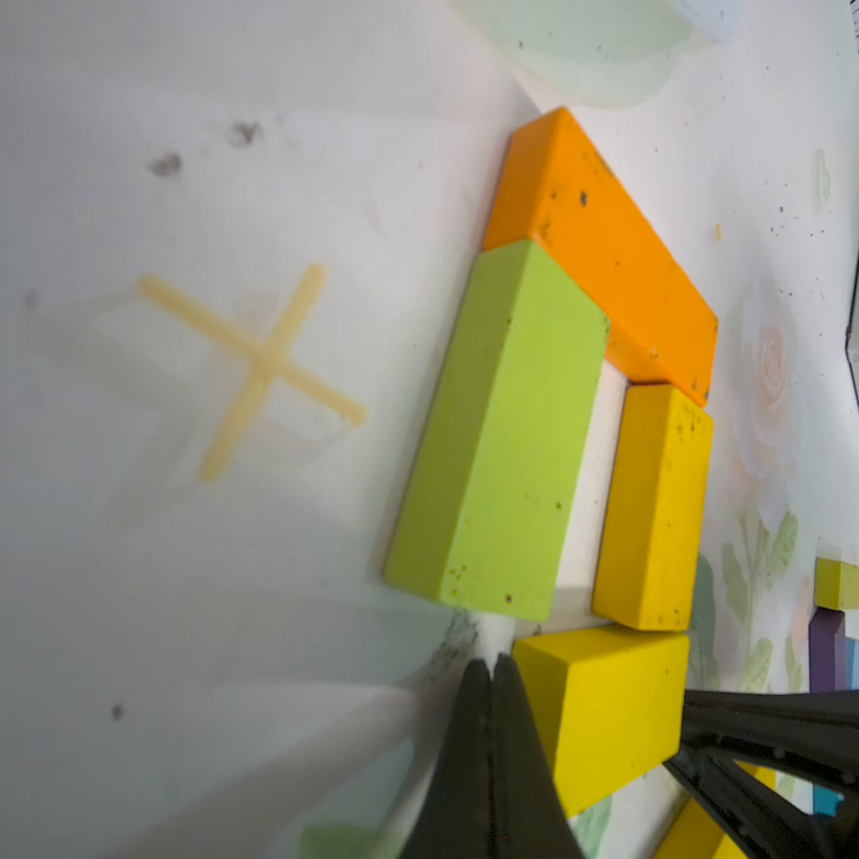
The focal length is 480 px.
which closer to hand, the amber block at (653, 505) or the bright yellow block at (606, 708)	bright yellow block
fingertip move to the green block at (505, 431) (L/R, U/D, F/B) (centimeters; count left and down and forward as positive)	+0, -5, +1
